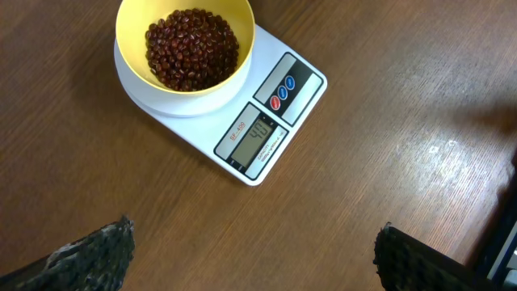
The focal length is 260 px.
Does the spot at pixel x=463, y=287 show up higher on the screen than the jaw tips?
No.

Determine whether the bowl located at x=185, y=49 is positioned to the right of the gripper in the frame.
no

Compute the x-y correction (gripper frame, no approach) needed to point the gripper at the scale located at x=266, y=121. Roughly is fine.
To center the scale located at x=266, y=121 on the tool axis, the gripper moves 1 centimetre right and 3 centimetres down.

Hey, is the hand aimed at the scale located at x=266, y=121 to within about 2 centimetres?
no

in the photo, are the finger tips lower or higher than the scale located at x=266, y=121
The finger tips are lower in the photo.

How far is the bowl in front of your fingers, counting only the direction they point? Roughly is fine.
Moving straight along its axis, the tool tip reaches the level of the bowl after 20 centimetres.

